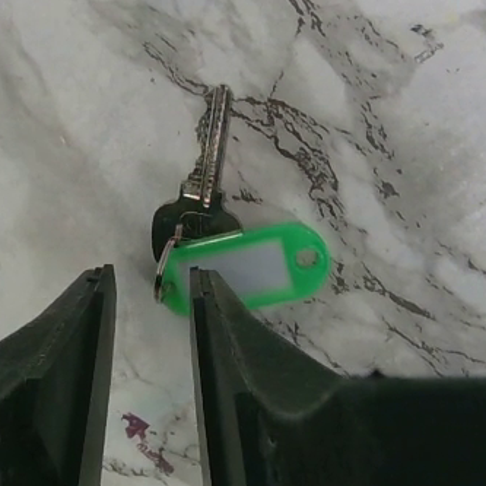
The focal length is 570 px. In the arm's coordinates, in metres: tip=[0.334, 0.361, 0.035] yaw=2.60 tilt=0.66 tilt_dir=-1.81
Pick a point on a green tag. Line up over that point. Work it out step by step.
Green tag: pixel (276, 263)
Going straight down, the gripper lands at: (162, 266)
Offset right in the image: about 0.031 m
Offset up in the image: about 0.003 m
Image right, in the arm's axes = (cos(yaw), sin(yaw)) = (cos(2.60), sin(2.60)) = (-0.857, 0.516)
Image up, in the arm's axes = (-sin(yaw), cos(yaw)) = (-0.516, -0.857)
Move = offset right * image right + offset up * image up = 0.031 * (-0.857, 0.516) + 0.003 * (-0.516, -0.857) = (-0.028, 0.013) m
Target = tip + move = (0.334, 0.361) + (-0.028, 0.013) = (0.306, 0.374) m
Length of the move = sqrt((-0.028)^2 + 0.013^2) = 0.031 m
Lined up already (within 0.02 m)? 0.031 >= 0.02, so no
